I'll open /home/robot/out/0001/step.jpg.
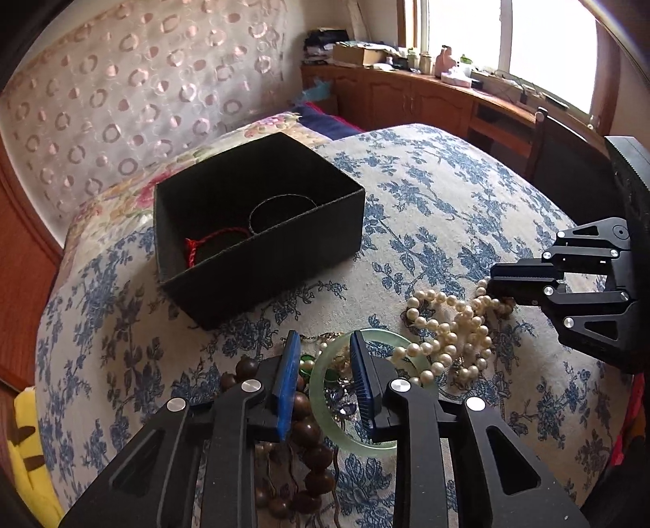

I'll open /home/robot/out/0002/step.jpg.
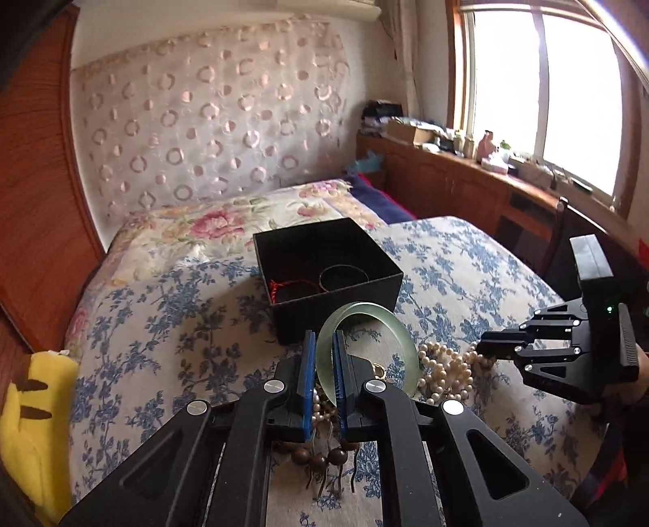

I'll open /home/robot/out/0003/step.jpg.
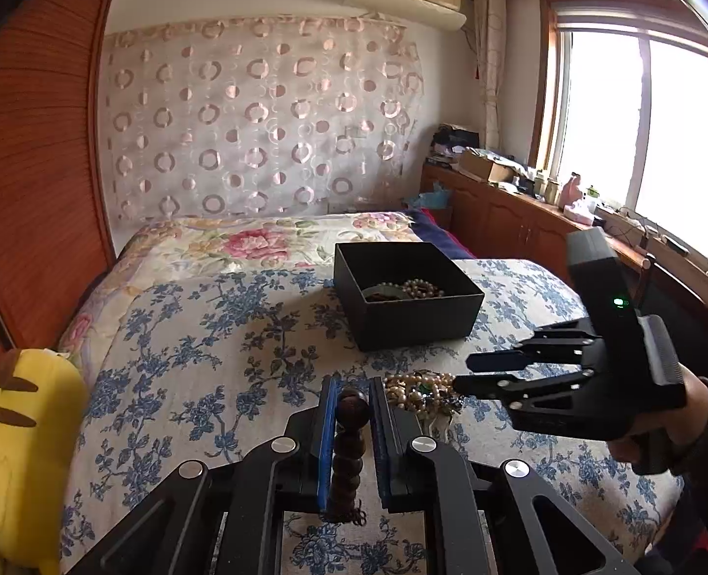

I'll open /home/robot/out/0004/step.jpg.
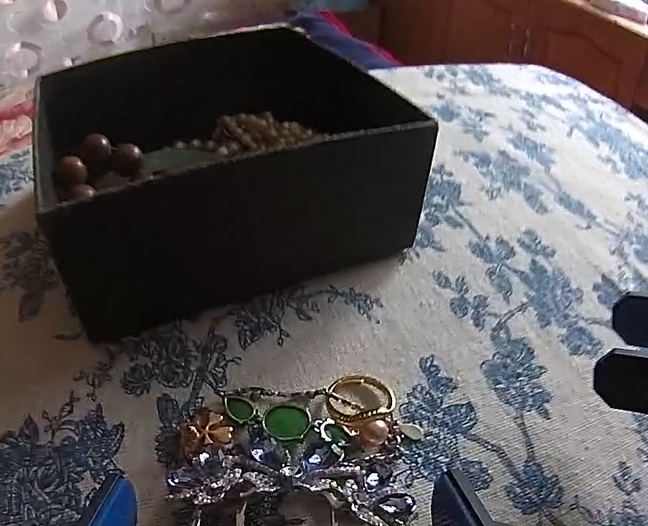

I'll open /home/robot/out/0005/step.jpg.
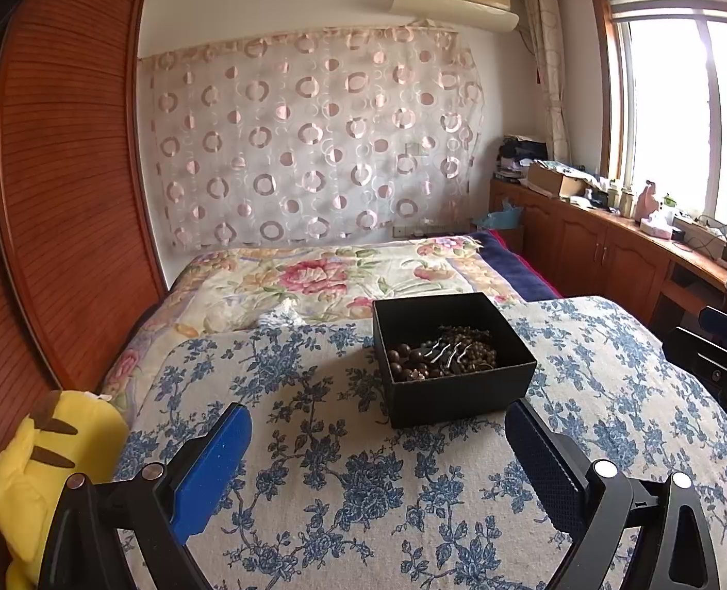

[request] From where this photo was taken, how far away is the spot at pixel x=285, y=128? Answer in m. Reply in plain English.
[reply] It's about 1.809 m away.
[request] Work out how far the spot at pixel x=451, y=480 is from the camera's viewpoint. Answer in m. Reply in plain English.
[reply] 0.207 m, roughly.
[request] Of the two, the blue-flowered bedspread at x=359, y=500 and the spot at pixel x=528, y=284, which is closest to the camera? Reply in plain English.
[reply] Looks like the blue-flowered bedspread at x=359, y=500.
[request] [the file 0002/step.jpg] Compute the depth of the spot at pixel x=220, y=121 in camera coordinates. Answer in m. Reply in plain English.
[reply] I'd estimate 1.564 m.
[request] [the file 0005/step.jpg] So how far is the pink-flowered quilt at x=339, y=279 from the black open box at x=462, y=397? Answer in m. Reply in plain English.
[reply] Roughly 0.986 m.
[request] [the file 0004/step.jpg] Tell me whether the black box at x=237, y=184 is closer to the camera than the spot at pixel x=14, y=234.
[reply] Yes.
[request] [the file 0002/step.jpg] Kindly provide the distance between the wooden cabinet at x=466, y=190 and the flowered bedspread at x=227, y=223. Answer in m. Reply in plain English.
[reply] approx 1.341 m
